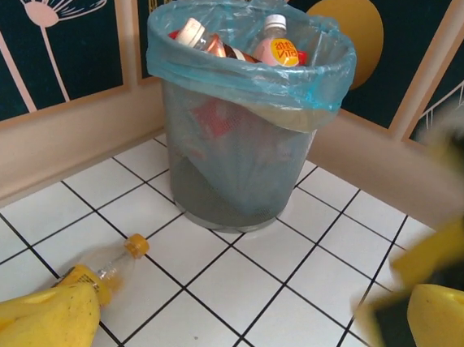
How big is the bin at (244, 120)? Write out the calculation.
Actual span: about 35.7 cm
Edge pixels: (250, 2), (253, 229)
Span in pixels = sqrt((253 - 250)^2 + (229 - 2)^2) = 227 px
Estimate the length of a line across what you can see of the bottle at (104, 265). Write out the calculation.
Actual span: about 5.7 cm
Edge pixels: (90, 253), (124, 283)
Span in pixels = sqrt((124 - 90)^2 + (283 - 253)^2) = 45 px
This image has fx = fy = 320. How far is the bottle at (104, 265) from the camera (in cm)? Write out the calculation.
Depth = focal length * actual span / span in pixels = 320 * 5.7 / 45 = 40.5 cm
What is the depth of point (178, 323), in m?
0.40
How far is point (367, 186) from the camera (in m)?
0.71
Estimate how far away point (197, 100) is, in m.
0.36
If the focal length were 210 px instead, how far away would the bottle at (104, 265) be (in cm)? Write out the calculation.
Depth = focal length * actual span / span in pixels = 210 * 5.7 / 45 = 26.6 cm
